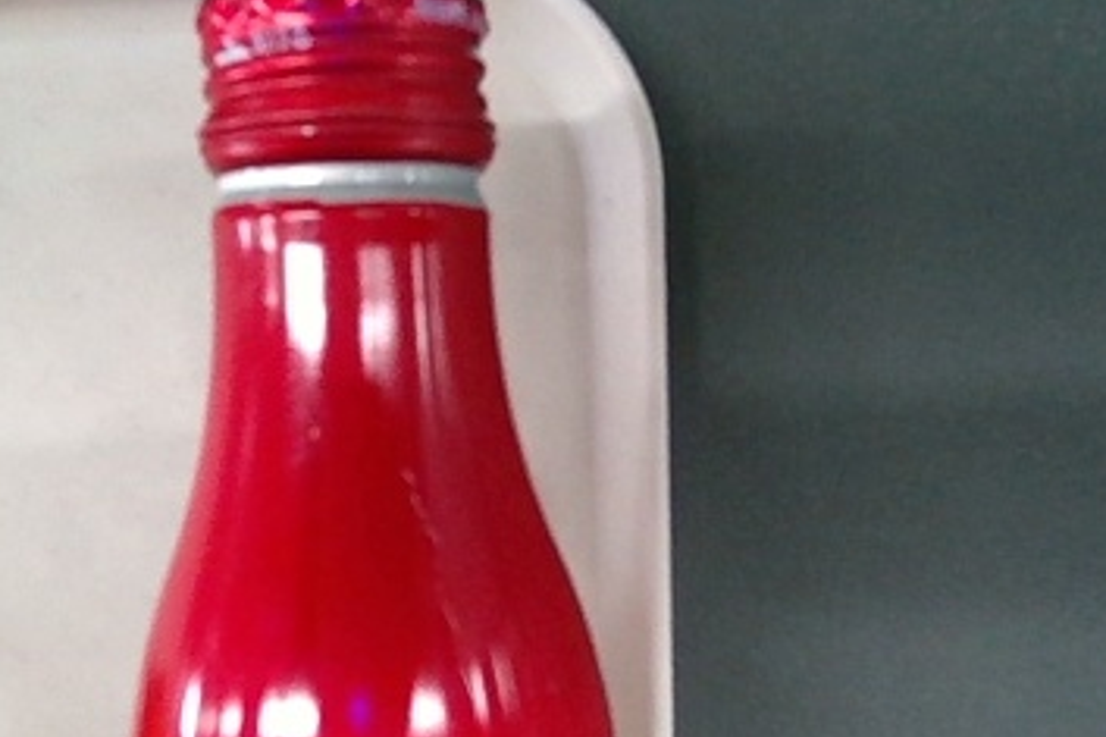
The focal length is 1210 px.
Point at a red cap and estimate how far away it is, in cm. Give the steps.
Location: (336, 58)
Edges: (209, 68), (478, 62)
Apparent span = √((478 - 209)² + (68 - 62)²) = 269 px
Real span ≈ 2.4 cm
Depth = focal length · real span / apparent span = 1210 · 2.4 / 269 = 10.8 cm
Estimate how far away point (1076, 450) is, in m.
0.179
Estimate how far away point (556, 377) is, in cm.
17.8
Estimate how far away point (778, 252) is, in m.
0.177
